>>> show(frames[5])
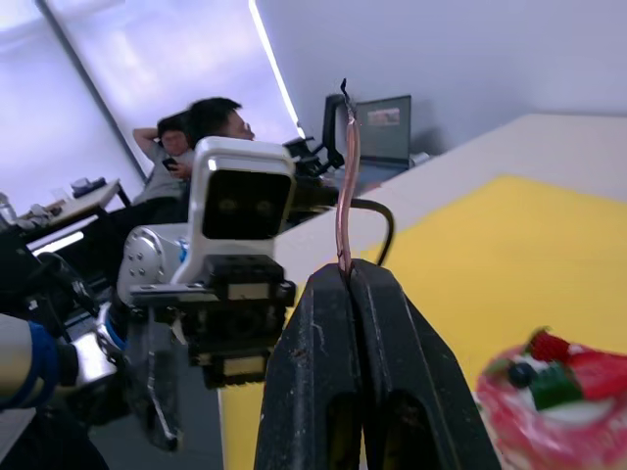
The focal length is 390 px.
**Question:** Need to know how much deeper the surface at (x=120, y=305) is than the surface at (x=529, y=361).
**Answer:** Approximately 112 millimetres.

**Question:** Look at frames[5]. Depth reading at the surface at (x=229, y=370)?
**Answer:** Approximately 187 millimetres.

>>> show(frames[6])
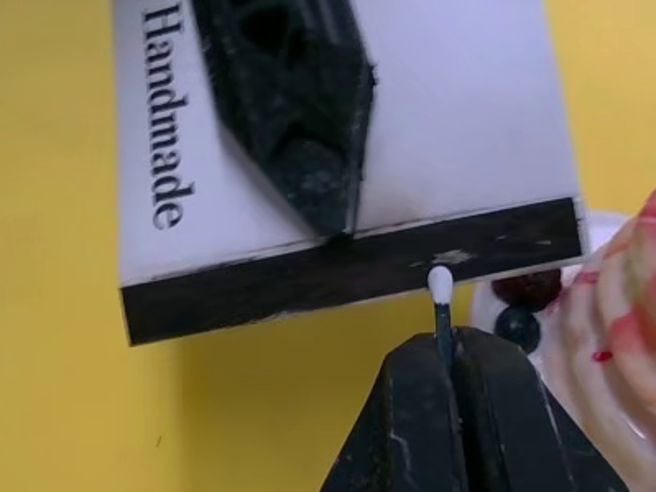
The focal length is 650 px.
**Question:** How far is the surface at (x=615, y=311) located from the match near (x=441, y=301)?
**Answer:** Approximately 71 millimetres.

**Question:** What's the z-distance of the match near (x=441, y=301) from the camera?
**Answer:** Approximately 105 millimetres.

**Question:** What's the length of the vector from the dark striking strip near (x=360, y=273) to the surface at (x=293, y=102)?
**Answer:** Approximately 32 millimetres.

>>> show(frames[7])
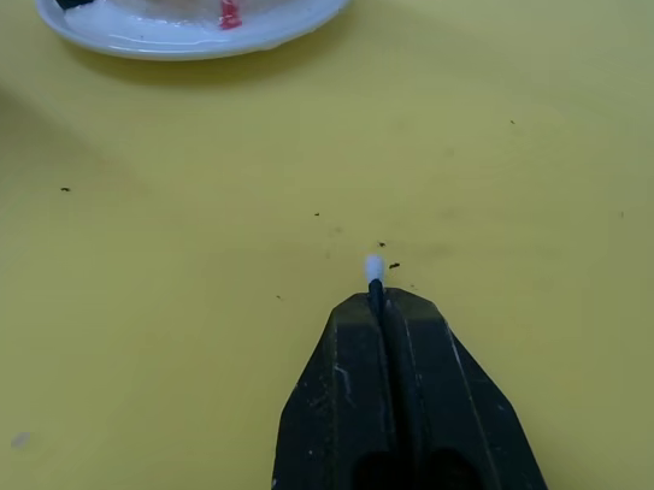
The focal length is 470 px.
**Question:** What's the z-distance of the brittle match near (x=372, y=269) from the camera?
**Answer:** Approximately 110 millimetres.

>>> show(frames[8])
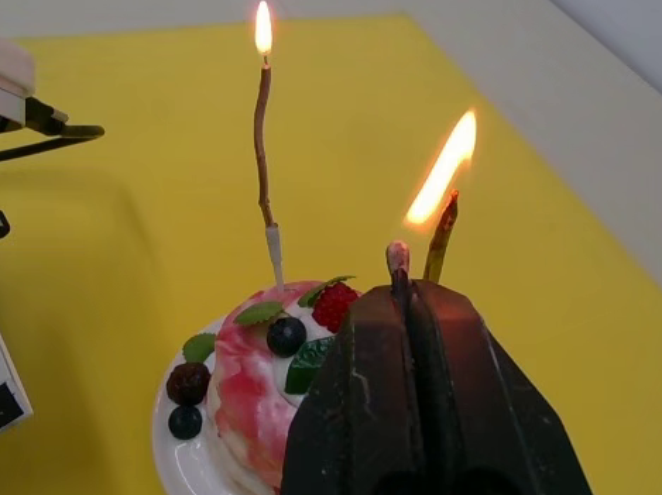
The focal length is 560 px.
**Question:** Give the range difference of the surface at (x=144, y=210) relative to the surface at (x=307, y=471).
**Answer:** Approximately 264 millimetres.

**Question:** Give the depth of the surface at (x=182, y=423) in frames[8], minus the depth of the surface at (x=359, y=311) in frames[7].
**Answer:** 147 millimetres.

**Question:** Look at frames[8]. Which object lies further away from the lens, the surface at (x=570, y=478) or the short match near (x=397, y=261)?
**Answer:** The short match near (x=397, y=261).

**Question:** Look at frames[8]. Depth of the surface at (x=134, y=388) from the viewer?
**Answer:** Approximately 255 millimetres.

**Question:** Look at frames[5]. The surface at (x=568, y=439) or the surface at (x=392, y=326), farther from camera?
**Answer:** The surface at (x=568, y=439).

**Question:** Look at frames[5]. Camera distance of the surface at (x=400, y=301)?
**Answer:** Approximately 74 millimetres.

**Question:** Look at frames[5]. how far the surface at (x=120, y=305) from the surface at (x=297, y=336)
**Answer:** Approximately 308 millimetres.

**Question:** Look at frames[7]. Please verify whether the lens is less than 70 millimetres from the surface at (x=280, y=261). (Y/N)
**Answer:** N.

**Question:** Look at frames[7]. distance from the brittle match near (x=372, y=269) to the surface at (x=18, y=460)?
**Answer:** Approximately 78 millimetres.

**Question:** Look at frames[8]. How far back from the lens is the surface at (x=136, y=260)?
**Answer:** Approximately 301 millimetres.

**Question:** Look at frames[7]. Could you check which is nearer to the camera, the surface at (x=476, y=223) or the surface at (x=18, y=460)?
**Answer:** The surface at (x=18, y=460).

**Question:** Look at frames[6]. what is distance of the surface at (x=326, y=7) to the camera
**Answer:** Approximately 115 millimetres.

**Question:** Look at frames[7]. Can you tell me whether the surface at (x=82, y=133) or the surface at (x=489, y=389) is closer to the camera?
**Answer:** The surface at (x=489, y=389).

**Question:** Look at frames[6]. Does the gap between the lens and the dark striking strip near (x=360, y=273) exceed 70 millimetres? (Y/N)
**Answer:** Y.

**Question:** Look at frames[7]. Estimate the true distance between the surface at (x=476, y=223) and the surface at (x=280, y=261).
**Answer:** Approximately 51 millimetres.

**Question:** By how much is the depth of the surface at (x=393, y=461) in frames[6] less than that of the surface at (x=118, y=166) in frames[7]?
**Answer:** 70 millimetres.

